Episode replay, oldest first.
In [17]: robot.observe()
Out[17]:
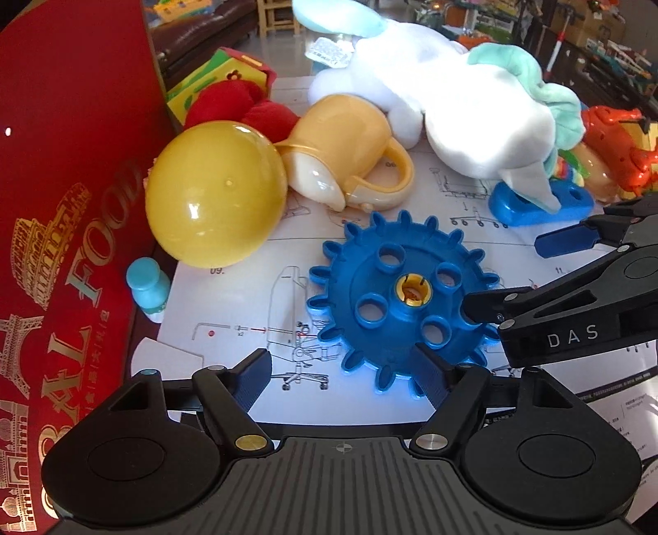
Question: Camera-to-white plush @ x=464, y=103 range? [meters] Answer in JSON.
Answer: {"answer_m": 0.187}

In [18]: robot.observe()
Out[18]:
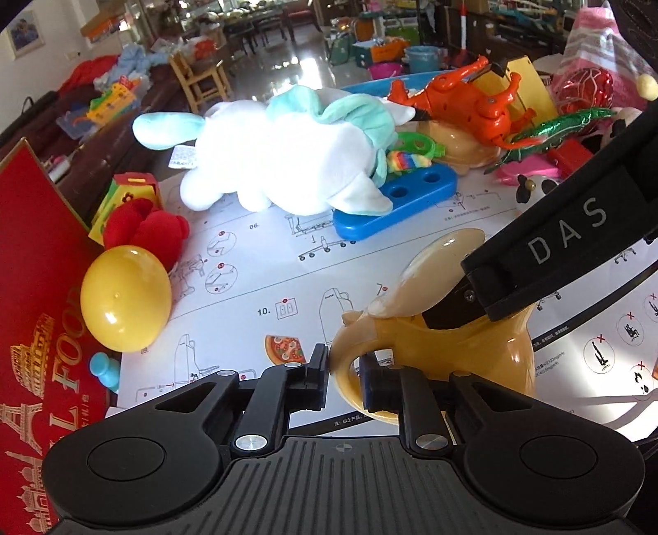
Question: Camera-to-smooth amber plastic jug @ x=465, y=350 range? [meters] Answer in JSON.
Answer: {"answer_m": 0.109}

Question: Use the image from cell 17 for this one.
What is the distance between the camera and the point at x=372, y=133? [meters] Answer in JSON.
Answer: {"answer_m": 0.226}

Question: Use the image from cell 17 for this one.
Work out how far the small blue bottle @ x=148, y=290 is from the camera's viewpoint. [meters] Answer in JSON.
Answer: {"answer_m": 0.181}

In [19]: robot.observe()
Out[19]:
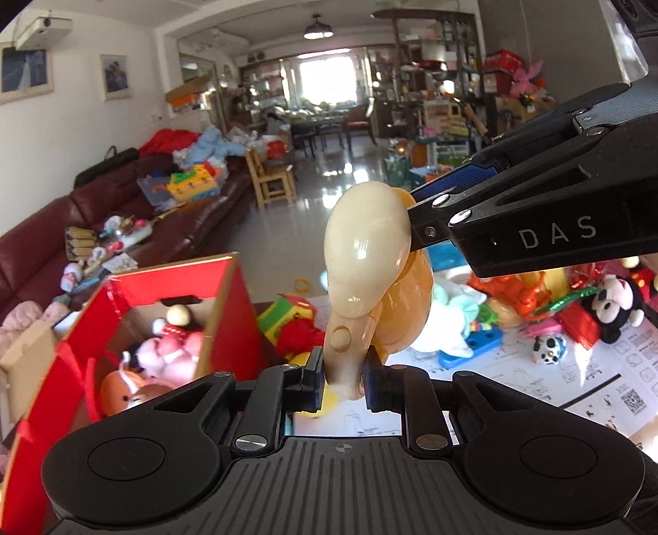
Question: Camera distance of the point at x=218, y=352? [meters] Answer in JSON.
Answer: {"answer_m": 0.325}

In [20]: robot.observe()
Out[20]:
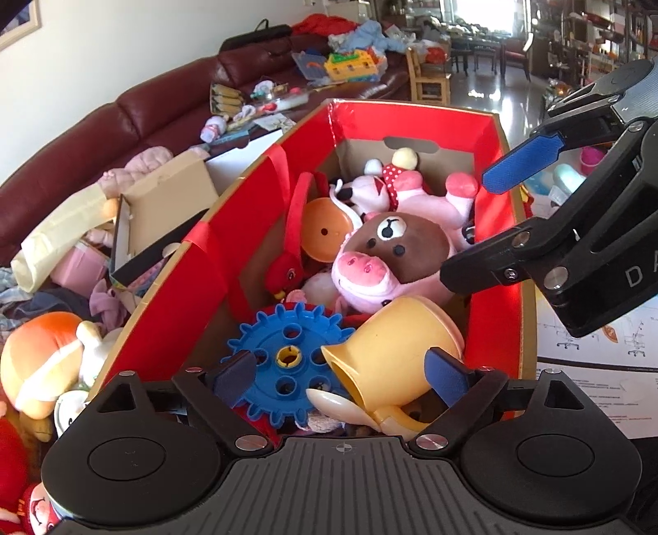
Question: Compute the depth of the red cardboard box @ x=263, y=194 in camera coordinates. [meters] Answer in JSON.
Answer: {"answer_m": 0.329}

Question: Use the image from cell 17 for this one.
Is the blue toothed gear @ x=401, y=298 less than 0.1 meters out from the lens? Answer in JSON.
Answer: {"answer": false}

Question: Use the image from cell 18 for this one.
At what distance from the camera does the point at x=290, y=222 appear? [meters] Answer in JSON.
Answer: {"answer_m": 0.310}

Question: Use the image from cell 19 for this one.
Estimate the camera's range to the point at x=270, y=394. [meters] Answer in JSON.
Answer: {"answer_m": 0.083}

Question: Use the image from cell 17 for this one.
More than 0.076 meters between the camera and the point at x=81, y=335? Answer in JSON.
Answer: {"answer": true}

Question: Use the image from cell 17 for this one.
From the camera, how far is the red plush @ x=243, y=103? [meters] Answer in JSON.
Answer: {"answer_m": 0.218}

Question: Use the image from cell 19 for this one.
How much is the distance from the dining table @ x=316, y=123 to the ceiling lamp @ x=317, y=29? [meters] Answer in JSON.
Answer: {"answer_m": 1.695}

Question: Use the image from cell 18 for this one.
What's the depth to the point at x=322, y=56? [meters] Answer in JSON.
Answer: {"answer_m": 2.669}

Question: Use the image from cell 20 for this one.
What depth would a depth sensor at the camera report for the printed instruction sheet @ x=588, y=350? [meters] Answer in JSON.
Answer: {"answer_m": 0.329}

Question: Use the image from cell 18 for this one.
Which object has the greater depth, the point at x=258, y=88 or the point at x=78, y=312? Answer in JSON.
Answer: {"answer": "point at x=258, y=88"}

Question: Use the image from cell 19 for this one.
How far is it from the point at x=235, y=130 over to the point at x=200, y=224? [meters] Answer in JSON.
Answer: {"answer_m": 1.910}

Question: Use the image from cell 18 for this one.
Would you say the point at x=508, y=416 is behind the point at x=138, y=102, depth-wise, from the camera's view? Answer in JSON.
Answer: {"answer": false}

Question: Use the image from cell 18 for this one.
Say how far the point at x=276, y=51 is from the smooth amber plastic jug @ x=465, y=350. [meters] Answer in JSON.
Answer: {"answer_m": 4.563}

